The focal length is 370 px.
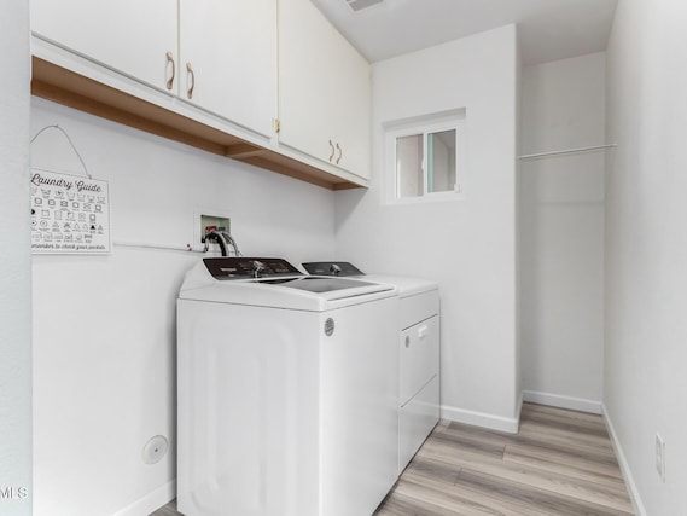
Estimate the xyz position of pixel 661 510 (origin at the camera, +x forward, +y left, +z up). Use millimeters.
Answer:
(1287, -1055, -841)

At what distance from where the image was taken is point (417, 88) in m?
2.55

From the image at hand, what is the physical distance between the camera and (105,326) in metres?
1.34

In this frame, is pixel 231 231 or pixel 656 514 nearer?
pixel 656 514

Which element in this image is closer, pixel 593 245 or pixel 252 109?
pixel 252 109

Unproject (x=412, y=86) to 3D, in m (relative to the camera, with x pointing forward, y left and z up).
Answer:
(2.55, -0.46, 1.17)

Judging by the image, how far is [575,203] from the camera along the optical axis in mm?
2668

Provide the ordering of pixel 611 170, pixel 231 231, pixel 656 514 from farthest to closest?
pixel 611 170
pixel 231 231
pixel 656 514

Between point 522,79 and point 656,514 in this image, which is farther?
point 522,79

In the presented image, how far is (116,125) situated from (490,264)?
2097 mm

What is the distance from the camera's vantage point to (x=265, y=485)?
1288 millimetres

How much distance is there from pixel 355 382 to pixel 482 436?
4.29 feet

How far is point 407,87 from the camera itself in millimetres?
2571

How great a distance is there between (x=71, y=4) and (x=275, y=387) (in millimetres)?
1272

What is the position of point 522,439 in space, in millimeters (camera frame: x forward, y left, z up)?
(2206, -1032, -1050)

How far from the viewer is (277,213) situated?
222cm

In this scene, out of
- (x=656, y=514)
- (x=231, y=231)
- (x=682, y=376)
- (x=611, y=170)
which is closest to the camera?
(x=682, y=376)

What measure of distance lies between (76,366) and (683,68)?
2154 mm

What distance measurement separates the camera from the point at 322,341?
121cm

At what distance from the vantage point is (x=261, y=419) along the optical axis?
4.25ft

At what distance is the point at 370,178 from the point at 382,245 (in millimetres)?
490

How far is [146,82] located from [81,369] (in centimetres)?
100

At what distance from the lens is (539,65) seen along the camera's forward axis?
2789 millimetres
